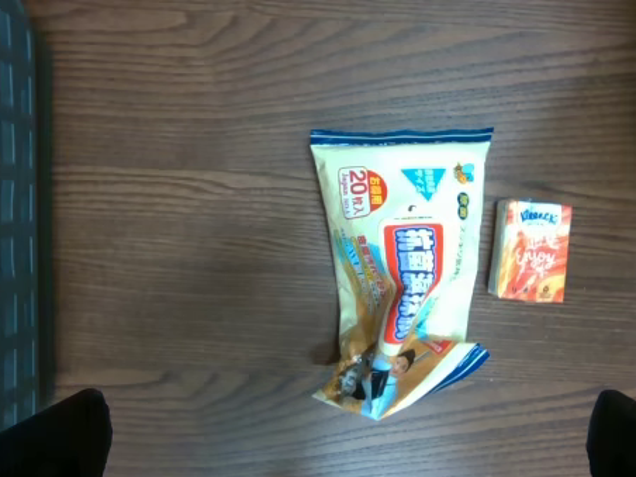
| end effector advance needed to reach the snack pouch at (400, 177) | 24.8 cm. |
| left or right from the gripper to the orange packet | Right. |
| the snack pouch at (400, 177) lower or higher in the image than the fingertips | Higher. |
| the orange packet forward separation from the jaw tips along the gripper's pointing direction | 22.9 cm. |
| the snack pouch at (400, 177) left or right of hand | Right. |
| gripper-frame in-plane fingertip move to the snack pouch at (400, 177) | 4.3 cm to the right; 2.3 cm down. |
